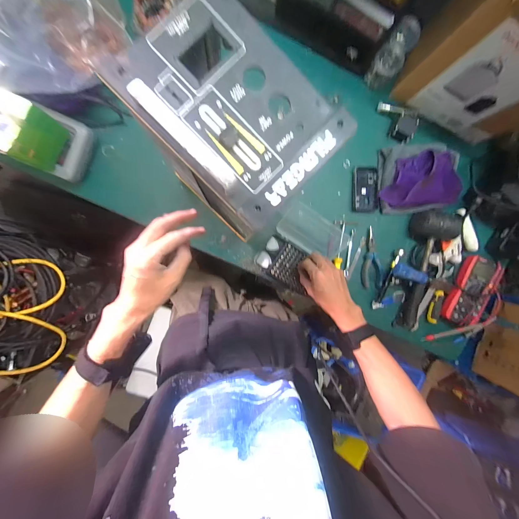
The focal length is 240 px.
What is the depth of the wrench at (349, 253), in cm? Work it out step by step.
Edges: (352, 229), (345, 277)
True span across the view ≈ 13.2 cm
Span in the image = √((352 - 345)² + (277 - 229)²) = 49 px
Distance = focal length × true span / span in the image = 240 × 13.2 / 49 = 64.7 cm
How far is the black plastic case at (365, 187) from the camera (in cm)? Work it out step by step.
Edges: (365, 166), (365, 213)
True span across the view ≈ 12.1 cm
Span in the image = 213 - 166 = 47 px
Distance = focal length × true span / span in the image = 240 × 12.1 / 47 = 61.8 cm
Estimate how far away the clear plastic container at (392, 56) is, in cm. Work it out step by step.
Edges: (416, 17), (370, 88)
True span across the view ≈ 19.7 cm
Span in the image = √((416 - 370)² + (88 - 17)²) = 85 px
Distance = focal length × true span / span in the image = 240 × 19.7 / 85 = 55.6 cm
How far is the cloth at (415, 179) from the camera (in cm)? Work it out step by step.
Edges: (379, 191), (461, 191)
True span across the view ≈ 20.6 cm
Span in the image = 461 - 379 = 82 px
Distance = focal length × true span / span in the image = 240 × 20.6 / 82 = 60.3 cm
